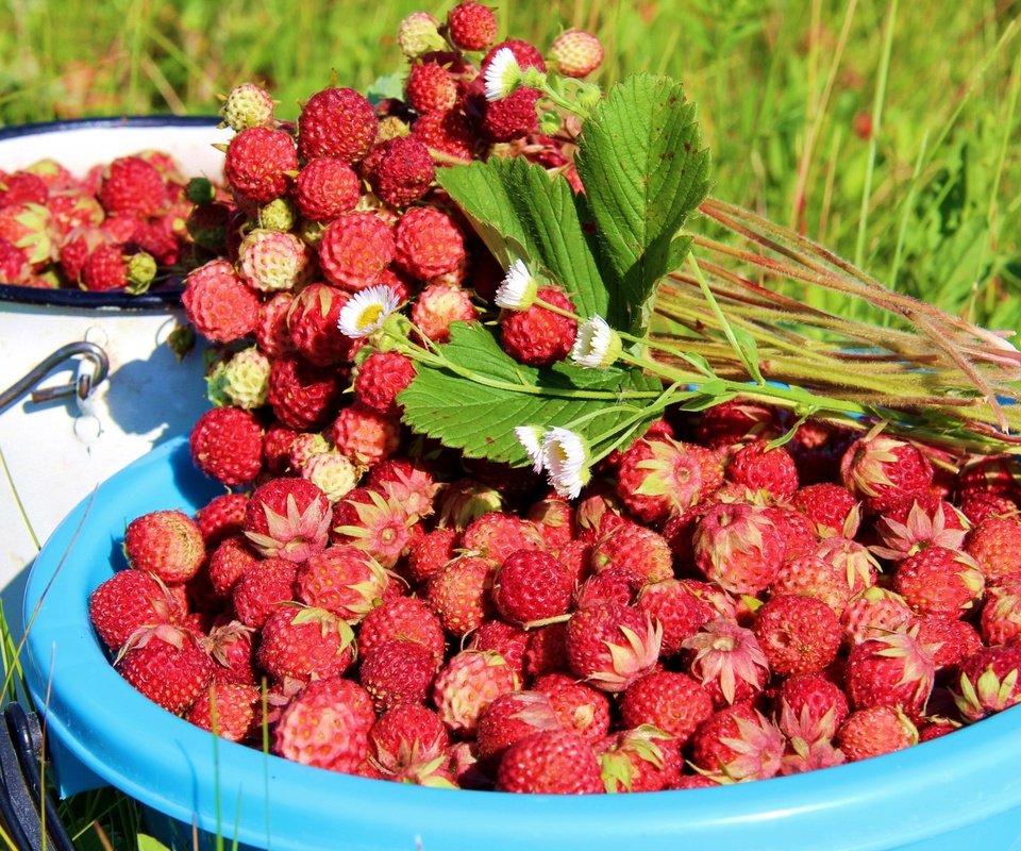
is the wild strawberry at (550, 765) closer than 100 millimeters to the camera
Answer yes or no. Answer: No
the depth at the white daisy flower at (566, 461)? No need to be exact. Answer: 290 millimeters
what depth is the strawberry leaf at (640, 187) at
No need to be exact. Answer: 312 millimeters
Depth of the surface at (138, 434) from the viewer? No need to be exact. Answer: 391 millimeters
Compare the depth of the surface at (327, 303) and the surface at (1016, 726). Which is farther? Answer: The surface at (327, 303)
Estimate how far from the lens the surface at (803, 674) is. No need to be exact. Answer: 288 millimeters
